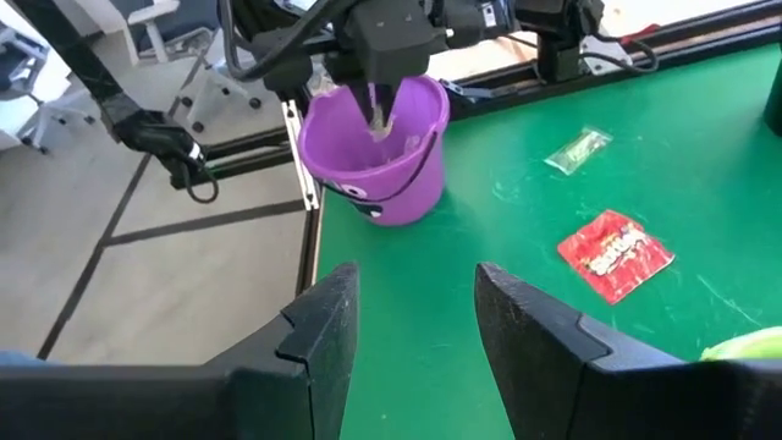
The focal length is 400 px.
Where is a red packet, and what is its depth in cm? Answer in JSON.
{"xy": [615, 256], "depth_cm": 38.5}
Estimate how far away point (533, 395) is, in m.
0.075
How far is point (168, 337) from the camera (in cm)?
160.7
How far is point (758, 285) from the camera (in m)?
0.342
